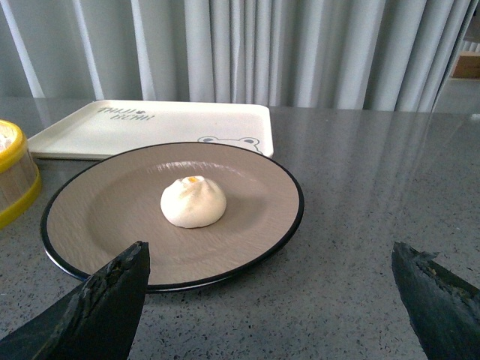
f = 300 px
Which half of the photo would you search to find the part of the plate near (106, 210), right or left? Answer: left
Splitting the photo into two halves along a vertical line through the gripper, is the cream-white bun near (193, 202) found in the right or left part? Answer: left
